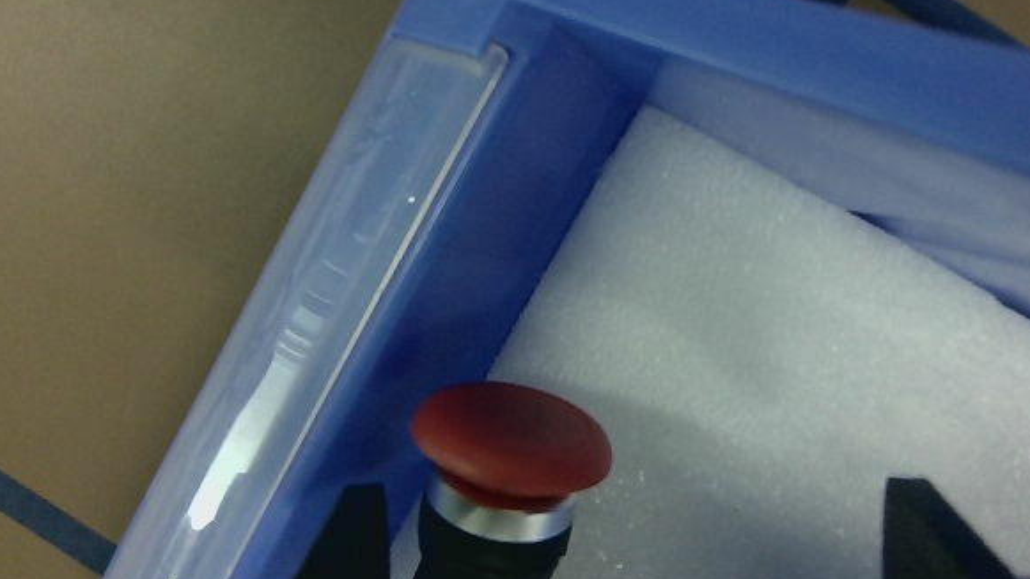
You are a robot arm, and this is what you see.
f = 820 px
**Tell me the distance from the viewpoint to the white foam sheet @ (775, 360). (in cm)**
Somewhere near 18.2 cm.

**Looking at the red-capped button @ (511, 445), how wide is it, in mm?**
Close to 36 mm.

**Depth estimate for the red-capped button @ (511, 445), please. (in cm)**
Roughly 14.5 cm from the viewpoint.

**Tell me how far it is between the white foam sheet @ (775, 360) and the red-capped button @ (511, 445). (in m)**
roughly 0.068 m

